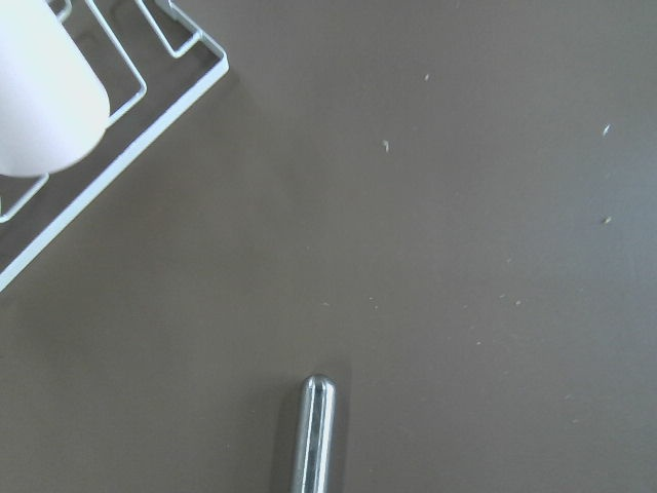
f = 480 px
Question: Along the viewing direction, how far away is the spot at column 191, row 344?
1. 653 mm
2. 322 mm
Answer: 2

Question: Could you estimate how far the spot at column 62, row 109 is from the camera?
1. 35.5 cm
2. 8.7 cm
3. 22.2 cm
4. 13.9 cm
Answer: 3

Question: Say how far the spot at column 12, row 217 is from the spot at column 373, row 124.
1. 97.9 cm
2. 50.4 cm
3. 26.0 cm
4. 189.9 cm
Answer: 3

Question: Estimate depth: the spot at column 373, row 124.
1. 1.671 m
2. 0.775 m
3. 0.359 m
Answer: 3

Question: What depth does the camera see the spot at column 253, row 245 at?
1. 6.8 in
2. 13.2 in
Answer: 2

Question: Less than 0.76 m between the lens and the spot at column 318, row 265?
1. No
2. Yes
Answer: 2

